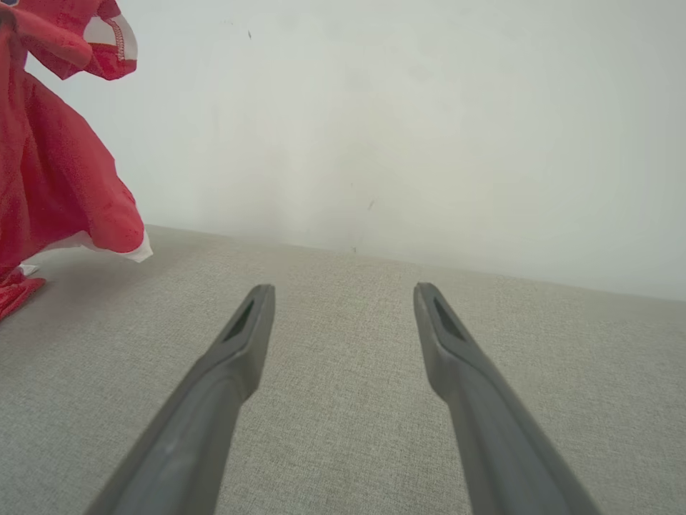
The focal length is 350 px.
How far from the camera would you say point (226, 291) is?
356 millimetres

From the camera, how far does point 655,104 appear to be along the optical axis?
15.05 inches

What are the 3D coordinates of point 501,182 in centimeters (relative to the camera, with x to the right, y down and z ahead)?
(22.3, -10.5, 48.5)

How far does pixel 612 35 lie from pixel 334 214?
16.89 inches

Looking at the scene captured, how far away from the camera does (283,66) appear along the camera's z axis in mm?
501

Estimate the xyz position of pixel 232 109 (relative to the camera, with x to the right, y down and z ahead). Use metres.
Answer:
(-0.176, -0.236, 0.562)

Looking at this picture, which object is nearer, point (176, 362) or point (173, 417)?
point (173, 417)

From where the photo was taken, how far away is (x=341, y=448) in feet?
0.722

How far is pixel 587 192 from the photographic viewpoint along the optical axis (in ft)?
1.486

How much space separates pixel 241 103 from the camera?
551 millimetres

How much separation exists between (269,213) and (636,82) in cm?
55.4

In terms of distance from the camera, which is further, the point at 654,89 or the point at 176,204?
the point at 176,204

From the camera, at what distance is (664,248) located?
0.454m

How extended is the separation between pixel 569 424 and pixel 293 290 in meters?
0.253

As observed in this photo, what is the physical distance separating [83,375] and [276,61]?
0.449 m

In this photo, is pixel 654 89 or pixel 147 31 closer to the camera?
pixel 654 89

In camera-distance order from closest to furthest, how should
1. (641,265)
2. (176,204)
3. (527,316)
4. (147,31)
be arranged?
(527,316) → (641,265) → (147,31) → (176,204)

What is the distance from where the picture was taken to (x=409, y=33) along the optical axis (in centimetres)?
43.0

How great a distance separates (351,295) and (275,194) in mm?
332

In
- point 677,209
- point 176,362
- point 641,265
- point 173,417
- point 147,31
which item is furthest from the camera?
point 147,31

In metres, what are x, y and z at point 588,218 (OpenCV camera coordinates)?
(0.339, -0.054, 0.469)

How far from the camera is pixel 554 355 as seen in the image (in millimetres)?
280

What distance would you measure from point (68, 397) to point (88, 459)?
61mm
